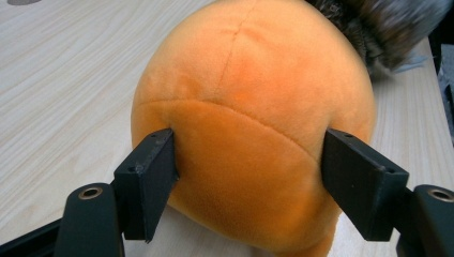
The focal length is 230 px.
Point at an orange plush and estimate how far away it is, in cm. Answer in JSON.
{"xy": [254, 79], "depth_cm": 8.3}
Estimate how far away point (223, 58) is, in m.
0.086
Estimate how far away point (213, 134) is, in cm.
8.5
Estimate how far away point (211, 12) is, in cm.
9.9
